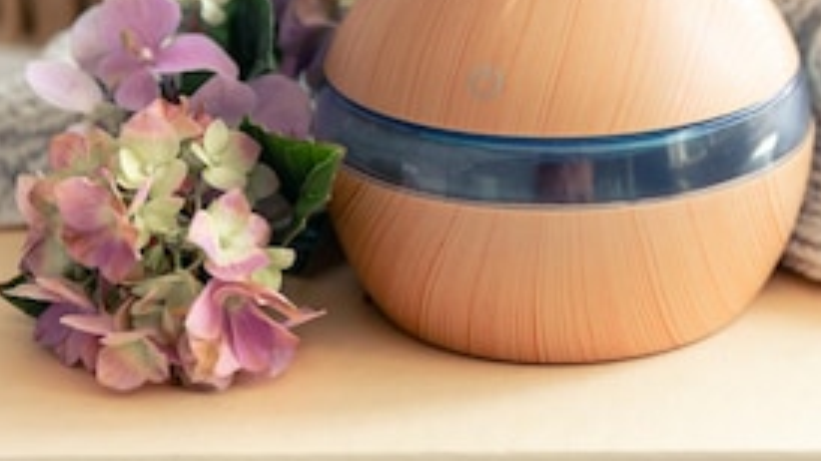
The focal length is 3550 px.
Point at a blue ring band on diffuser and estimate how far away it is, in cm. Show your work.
Pixel: (564, 157)
Edge pixels: (319, 139), (804, 139)
Apparent span = 804 - 319 = 485 px
Physical span ~ 9.6 cm
Depth = focal length * physical span / apparent span = 3550 * 9.6 / 485 = 70.3 cm
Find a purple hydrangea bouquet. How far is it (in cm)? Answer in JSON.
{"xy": [190, 157], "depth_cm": 71.0}
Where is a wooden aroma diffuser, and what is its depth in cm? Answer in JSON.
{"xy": [564, 55], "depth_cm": 70.1}
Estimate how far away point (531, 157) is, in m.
0.696
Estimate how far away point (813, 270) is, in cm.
74.9
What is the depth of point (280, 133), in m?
0.727
